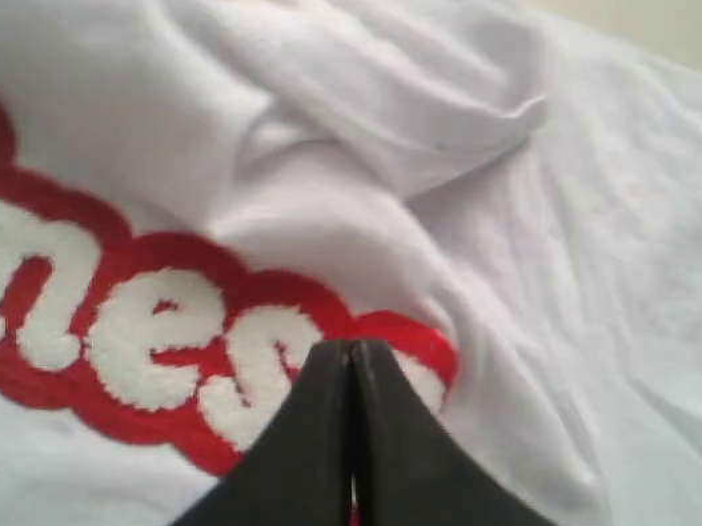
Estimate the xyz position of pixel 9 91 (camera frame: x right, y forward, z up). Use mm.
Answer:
(-106, 201, 53)

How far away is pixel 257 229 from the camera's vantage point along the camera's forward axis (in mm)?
204

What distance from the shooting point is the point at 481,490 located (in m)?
0.073

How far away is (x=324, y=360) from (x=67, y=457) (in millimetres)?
122

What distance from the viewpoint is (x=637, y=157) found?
23.5 cm

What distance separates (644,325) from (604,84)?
3.41 inches

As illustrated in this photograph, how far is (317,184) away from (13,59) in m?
0.099

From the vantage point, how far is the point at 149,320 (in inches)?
8.05

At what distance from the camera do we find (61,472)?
192mm

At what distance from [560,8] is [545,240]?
8.6 cm

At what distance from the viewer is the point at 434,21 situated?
9.02 inches

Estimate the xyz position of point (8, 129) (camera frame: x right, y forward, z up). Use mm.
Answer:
(-108, 205, 42)

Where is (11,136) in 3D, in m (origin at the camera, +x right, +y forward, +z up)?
(-0.107, 0.205, 0.040)

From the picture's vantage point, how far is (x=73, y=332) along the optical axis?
0.657ft

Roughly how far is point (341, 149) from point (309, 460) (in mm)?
147

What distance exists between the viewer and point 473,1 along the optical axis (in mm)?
227

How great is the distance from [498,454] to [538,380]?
27mm

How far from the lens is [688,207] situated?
0.236 metres
